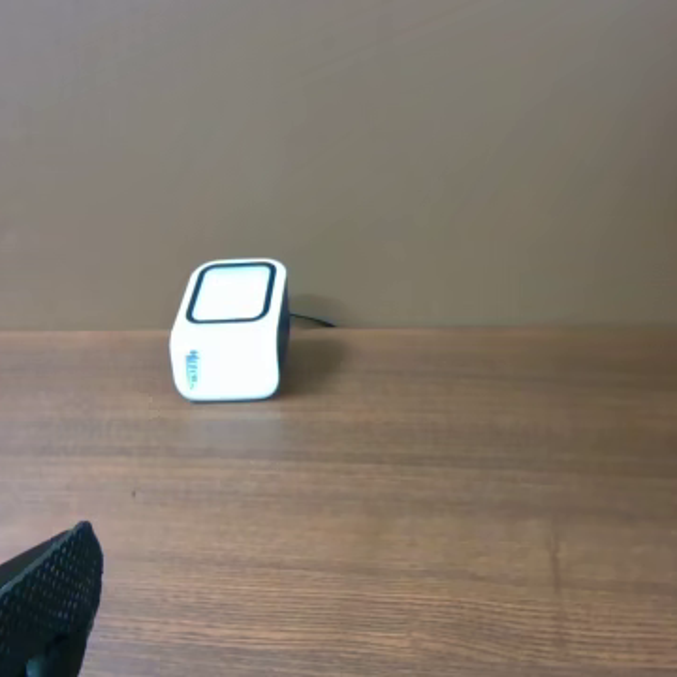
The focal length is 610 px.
The gripper should back off from the white barcode scanner located at (232, 320); which way should it move sideways? -> right
So if the arm pushes the gripper 20 cm forward, do the fingertips end up past the white barcode scanner located at (232, 320) or not? (yes/no) -> no
